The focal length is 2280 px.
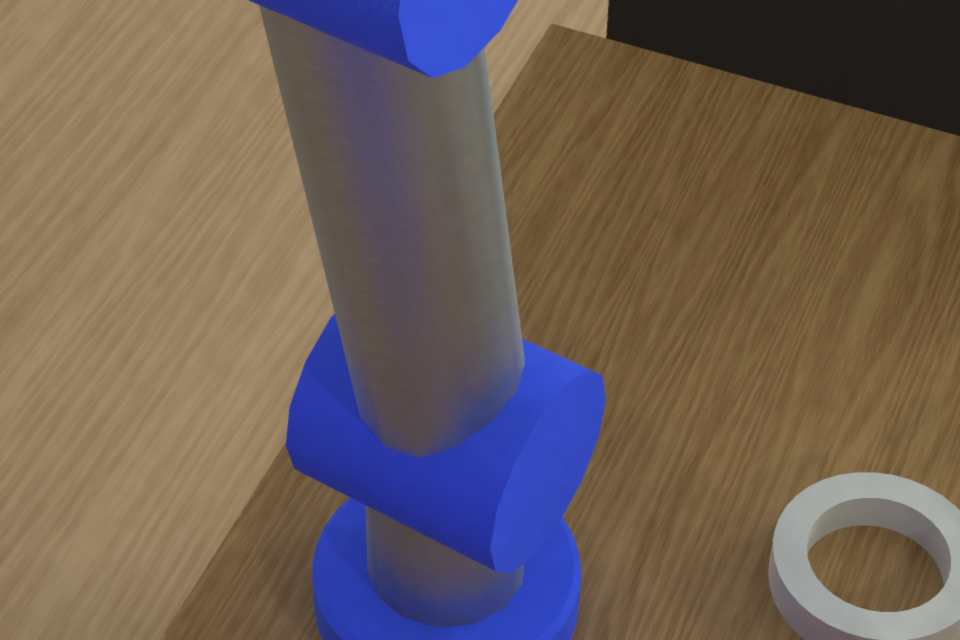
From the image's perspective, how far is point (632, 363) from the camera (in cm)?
132.6

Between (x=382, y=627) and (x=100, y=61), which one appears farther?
(x=100, y=61)

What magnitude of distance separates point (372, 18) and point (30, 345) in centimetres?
170.9

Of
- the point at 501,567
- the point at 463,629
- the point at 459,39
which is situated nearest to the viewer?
the point at 459,39

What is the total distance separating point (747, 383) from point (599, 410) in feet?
0.754

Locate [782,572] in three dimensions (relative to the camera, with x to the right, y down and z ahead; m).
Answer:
(0.158, 0.132, 1.193)

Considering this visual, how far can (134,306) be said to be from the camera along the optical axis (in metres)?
2.446

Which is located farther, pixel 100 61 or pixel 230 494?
pixel 100 61

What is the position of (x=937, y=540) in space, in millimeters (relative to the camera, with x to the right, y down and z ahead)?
(245, 118, 1220)

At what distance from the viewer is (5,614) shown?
2.166 m

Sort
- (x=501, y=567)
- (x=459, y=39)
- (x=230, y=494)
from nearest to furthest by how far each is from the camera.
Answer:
(x=459, y=39), (x=501, y=567), (x=230, y=494)

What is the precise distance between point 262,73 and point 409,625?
163.7 cm

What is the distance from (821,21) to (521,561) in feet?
2.226

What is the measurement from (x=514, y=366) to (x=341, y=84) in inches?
9.31

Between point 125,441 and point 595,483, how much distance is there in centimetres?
113.5

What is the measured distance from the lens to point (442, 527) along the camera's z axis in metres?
1.061

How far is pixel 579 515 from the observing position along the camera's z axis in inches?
49.15

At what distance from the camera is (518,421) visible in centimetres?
103.6

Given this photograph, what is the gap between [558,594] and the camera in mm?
1168

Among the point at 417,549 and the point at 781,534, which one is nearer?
the point at 417,549

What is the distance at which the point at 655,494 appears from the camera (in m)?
1.259

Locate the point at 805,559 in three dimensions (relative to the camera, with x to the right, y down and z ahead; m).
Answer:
(0.171, 0.126, 1.199)

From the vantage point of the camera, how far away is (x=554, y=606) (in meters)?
1.163
